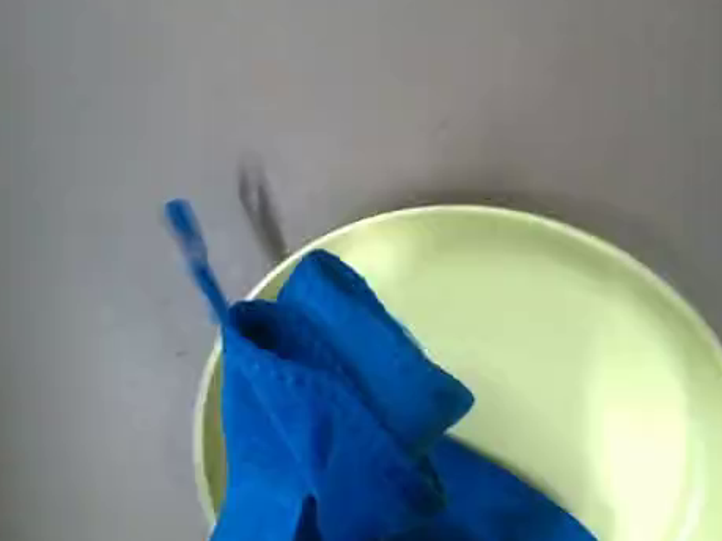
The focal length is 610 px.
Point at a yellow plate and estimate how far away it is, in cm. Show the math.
Position in the image: (614, 404)
Opposite edges: (486, 453), (660, 281)
Size in pixels = √((660 - 486)² + (453 - 281)²) = 245 px
True size ≈ 8.0 cm
Depth = focal length · true size / size in pixels = 610 · 8.0 / 245 = 19.9 cm
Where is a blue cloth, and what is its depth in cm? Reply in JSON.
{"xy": [337, 409], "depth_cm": 11.8}
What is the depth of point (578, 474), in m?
0.204
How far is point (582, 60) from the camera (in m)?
0.180
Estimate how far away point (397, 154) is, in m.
0.198
